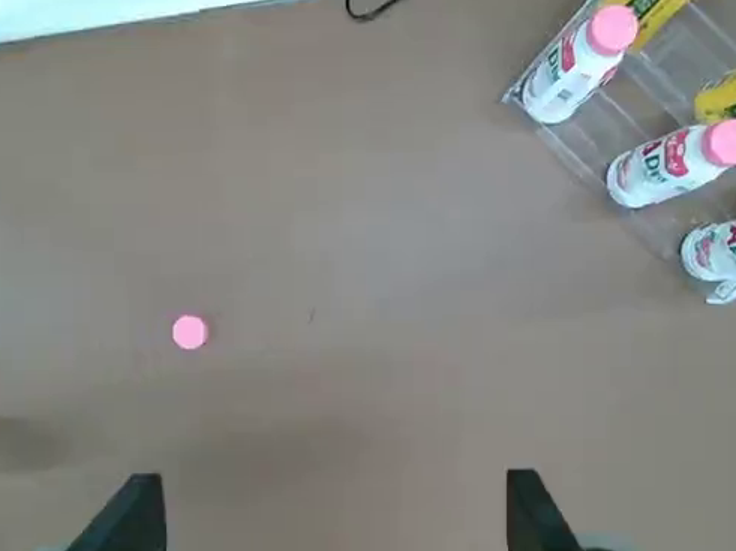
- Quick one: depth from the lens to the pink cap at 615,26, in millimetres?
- I'd say 494 millimetres.
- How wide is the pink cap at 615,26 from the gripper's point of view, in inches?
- 1.7 inches, roughly.
